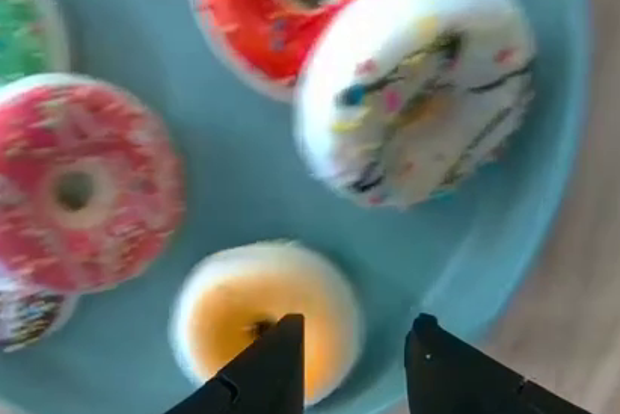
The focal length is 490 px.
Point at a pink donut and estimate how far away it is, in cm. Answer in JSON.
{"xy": [61, 171], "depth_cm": 10.6}
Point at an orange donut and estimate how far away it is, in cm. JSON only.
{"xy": [261, 27], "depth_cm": 10.3}
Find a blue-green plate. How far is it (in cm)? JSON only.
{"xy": [436, 259], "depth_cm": 13.1}
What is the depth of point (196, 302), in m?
0.12
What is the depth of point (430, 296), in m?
0.13
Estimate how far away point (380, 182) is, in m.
0.10
